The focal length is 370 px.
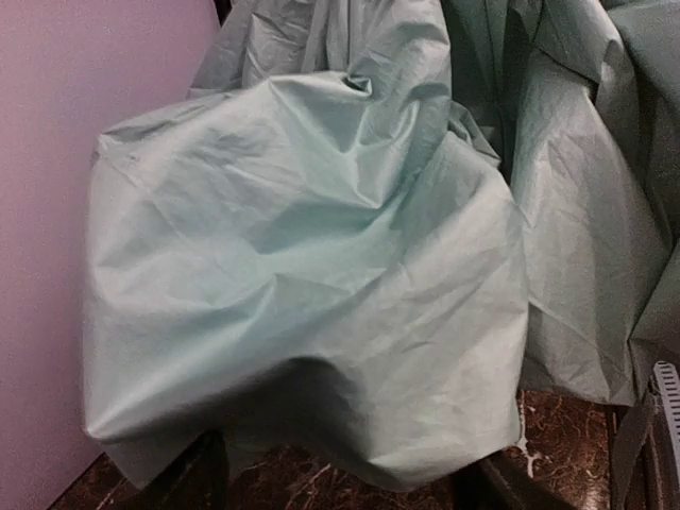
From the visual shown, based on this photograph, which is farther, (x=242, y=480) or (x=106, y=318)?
(x=242, y=480)

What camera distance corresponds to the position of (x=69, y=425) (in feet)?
1.475

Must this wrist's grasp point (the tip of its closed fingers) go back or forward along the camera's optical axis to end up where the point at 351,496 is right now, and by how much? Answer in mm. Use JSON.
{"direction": "back", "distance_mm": 31}

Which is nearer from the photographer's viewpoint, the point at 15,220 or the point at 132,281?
the point at 132,281

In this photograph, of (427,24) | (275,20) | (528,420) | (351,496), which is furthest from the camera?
(528,420)

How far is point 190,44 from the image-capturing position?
69.5cm

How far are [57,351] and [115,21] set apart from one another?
604 mm

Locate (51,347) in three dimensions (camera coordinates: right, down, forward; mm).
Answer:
(-440, 144, 444)

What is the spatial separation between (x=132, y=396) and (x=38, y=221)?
1.803 ft

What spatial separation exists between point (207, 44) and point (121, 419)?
900 millimetres

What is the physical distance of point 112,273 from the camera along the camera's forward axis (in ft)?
0.262

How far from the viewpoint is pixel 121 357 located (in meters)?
0.074

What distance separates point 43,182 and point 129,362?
56.0 centimetres

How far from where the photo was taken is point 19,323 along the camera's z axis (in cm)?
40.0

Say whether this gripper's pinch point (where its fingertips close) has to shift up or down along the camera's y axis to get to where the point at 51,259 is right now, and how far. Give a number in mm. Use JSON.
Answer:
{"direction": "up", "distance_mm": 49}

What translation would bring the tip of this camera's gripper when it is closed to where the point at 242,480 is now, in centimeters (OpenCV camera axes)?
(-11.8, 23.9, 31.3)

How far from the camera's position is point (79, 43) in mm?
456

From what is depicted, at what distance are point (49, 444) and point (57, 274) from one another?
0.280 meters

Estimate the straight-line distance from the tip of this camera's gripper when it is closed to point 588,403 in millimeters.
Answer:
459

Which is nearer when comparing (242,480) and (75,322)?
(242,480)

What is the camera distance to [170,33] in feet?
2.097

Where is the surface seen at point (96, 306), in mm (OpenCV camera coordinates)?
(-58, 12, 76)

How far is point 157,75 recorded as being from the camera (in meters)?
0.625

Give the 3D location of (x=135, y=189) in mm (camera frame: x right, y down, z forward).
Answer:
(-53, -18, 88)

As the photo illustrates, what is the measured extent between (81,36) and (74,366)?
0.569m

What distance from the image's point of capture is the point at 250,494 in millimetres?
383

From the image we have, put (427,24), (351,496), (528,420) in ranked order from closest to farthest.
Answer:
(351,496) < (427,24) < (528,420)
